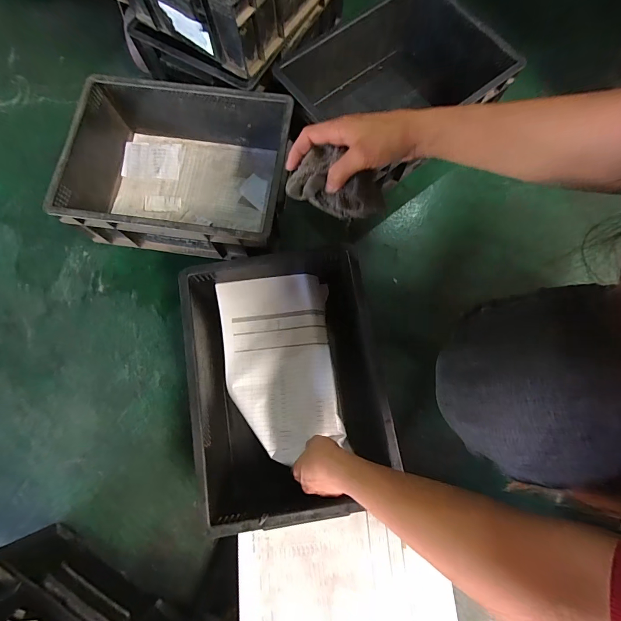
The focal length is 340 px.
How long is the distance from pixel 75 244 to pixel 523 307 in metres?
0.69

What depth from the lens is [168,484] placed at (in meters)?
0.51

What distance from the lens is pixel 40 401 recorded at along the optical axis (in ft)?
1.78

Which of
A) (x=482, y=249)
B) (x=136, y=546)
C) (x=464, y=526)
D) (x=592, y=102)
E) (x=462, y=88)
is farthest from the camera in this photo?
(x=462, y=88)

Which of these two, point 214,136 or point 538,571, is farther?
point 214,136

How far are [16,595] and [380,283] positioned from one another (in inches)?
24.17

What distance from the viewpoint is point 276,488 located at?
0.49 meters

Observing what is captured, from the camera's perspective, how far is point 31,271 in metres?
0.59

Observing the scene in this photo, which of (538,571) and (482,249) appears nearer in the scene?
(538,571)

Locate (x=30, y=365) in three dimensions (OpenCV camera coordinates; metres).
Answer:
(-0.458, 0.090, 0.555)

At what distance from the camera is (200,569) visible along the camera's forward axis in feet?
1.58

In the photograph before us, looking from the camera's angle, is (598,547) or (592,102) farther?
(592,102)

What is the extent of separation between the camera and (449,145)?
0.31 meters

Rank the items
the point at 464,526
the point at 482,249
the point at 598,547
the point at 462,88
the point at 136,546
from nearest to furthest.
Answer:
the point at 598,547 < the point at 464,526 < the point at 136,546 < the point at 482,249 < the point at 462,88

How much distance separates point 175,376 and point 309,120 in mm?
456

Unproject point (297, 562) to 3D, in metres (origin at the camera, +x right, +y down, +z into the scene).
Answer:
(-0.017, 0.348, 0.469)

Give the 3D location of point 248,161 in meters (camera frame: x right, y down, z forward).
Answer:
(-0.115, -0.277, 0.631)

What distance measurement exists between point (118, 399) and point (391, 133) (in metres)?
0.54

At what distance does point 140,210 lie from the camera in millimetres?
615

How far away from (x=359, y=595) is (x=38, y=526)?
473 millimetres

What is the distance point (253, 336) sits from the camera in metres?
0.53

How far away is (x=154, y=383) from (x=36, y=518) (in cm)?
24.9

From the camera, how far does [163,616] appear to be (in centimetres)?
46.0
